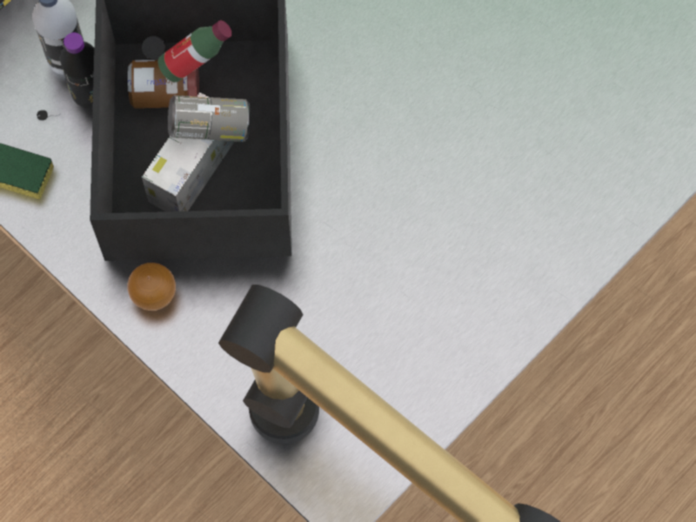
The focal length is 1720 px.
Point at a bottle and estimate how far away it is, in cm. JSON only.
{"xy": [78, 69], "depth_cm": 272.9}
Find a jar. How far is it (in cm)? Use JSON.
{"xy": [157, 85], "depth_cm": 278.0}
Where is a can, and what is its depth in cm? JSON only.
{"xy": [209, 118], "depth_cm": 266.1}
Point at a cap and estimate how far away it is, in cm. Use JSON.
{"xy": [153, 48], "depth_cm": 278.8}
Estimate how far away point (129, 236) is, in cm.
265.5
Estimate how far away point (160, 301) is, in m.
2.673
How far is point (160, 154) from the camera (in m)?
2.703
